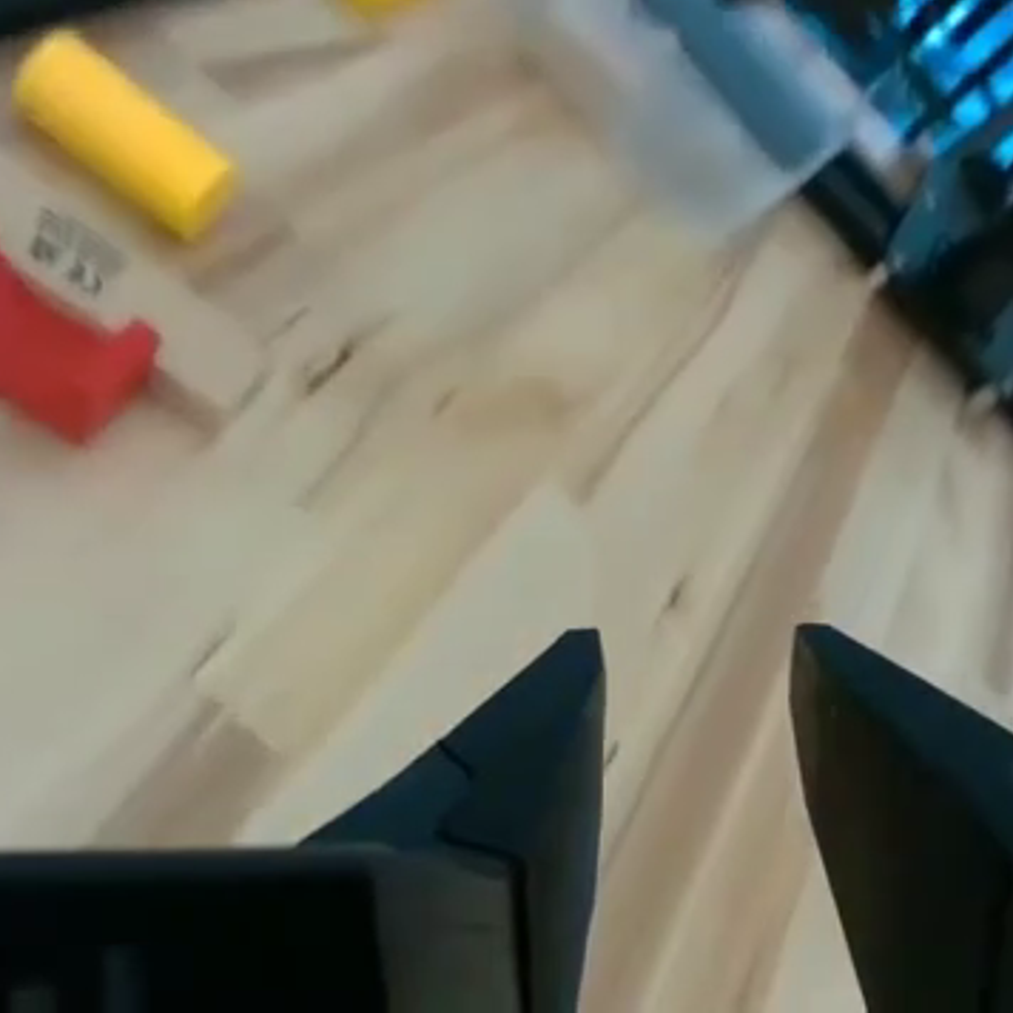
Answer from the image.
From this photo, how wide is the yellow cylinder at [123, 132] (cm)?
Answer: approximately 3.1 cm
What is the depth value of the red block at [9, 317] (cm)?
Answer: approximately 24.8 cm
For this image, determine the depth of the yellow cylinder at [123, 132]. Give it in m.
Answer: approximately 0.283 m
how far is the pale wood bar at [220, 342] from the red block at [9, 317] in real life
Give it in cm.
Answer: approximately 5.8 cm
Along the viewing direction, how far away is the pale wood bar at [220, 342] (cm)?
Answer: approximately 28.9 cm
